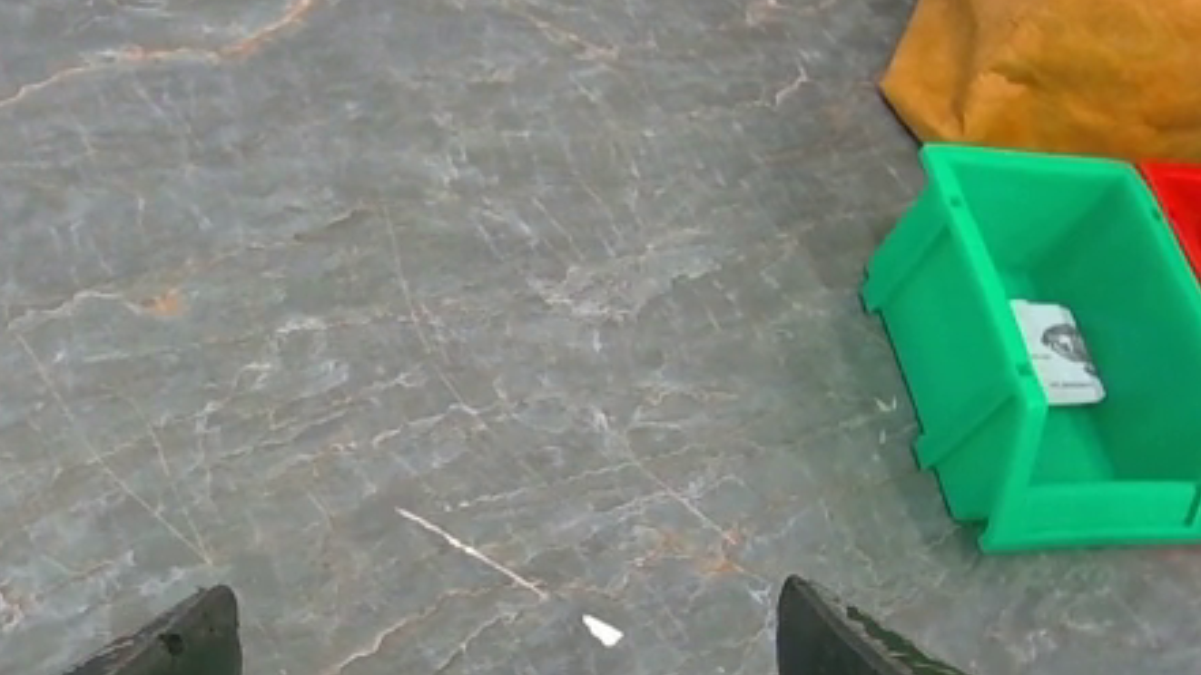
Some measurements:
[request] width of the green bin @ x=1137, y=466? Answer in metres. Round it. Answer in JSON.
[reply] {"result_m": 0.14}
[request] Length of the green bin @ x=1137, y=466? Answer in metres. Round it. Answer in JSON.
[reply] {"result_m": 0.20}
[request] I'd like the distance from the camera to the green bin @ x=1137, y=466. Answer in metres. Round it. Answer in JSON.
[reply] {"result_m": 0.50}
